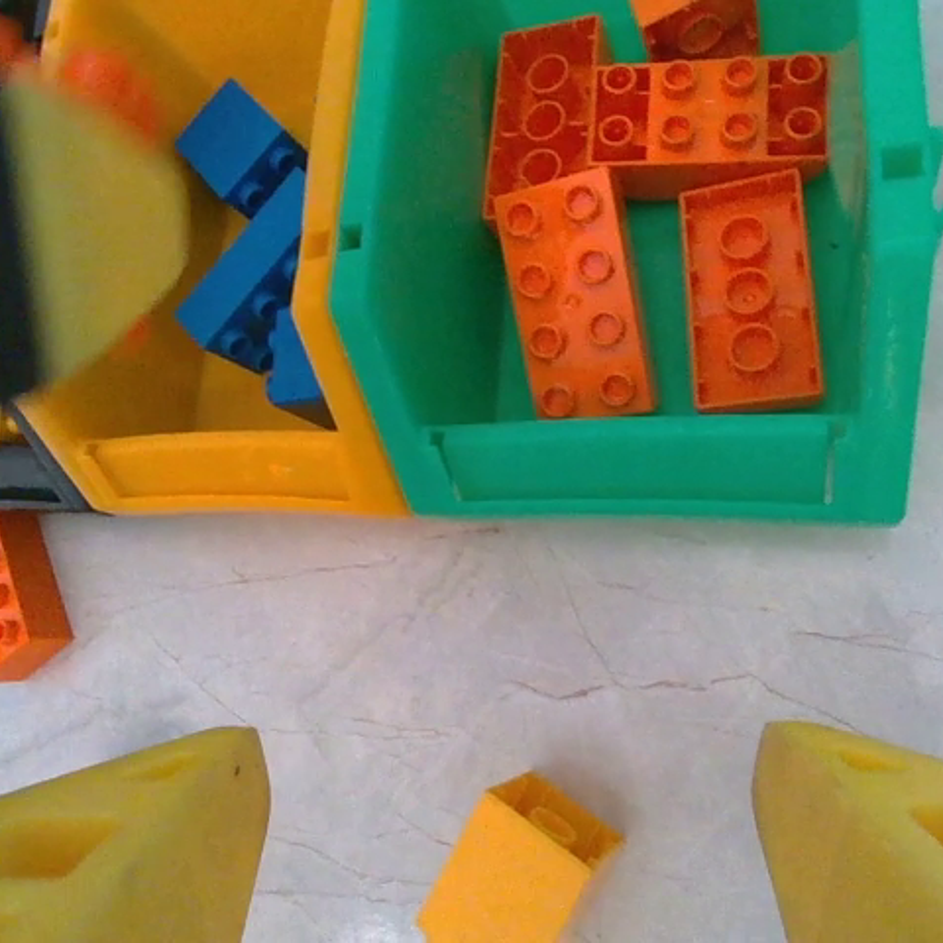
From the camera's view, does the gripper sit left or right of the green bin near column 633, row 476?
left

So the gripper's too close to the yellow lego near column 515, row 867 — which way should it move in the image, up or down?
up

i want the yellow lego near column 515, row 867 where the green bin near column 633, row 476 is. how far left/right, up/down and forward/back in camera terms? Give it in cm. A rough figure will do.
right: 3; up: 9; forward: 0

